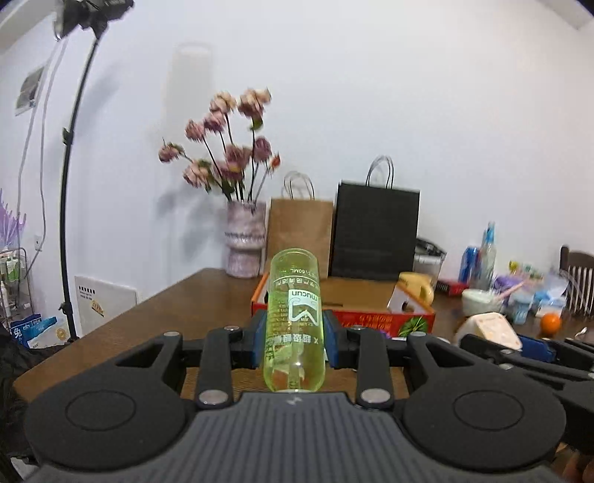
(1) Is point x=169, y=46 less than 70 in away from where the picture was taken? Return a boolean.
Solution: true
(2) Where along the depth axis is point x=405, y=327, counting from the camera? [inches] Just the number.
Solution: 17.8
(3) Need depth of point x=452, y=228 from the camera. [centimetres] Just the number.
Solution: 89.9
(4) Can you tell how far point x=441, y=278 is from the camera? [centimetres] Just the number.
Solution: 92.8
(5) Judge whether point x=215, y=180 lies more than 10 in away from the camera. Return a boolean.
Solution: true
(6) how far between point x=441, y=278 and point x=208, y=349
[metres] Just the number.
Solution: 1.020
